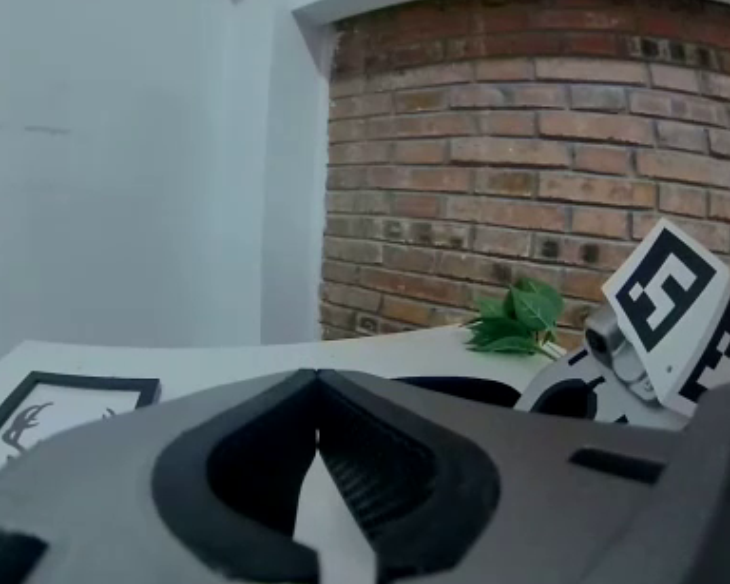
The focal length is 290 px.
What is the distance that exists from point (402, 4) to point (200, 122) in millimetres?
564

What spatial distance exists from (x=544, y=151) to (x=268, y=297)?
640 mm

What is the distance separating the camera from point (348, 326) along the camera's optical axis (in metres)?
0.746

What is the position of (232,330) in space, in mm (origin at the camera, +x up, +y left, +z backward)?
(-98, 305, -634)

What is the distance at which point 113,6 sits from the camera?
0.728 ft

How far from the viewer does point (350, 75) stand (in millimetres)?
582

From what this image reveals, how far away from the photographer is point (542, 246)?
0.523 metres

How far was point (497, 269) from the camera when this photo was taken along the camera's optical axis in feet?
1.866

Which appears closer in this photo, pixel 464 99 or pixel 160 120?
pixel 160 120

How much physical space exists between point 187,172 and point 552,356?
2.427 feet

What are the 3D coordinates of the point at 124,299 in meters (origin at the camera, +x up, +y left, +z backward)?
(-0.035, 0.448, -0.434)

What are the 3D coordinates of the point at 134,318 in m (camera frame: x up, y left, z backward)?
(-0.073, 0.444, -0.459)

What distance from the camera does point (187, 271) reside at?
550mm

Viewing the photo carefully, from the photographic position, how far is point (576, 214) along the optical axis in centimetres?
48.3

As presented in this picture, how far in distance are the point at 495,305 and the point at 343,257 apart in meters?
0.379

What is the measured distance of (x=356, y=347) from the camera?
42.5cm

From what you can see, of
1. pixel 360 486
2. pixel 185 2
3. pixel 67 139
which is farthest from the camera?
pixel 185 2

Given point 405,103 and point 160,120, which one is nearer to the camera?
point 160,120

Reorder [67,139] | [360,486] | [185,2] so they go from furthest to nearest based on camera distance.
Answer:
[185,2], [67,139], [360,486]

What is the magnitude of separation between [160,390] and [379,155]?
1.984 feet

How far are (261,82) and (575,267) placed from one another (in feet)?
2.392

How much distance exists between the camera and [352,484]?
9.2 centimetres

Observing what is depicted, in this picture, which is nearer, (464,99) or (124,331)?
(124,331)
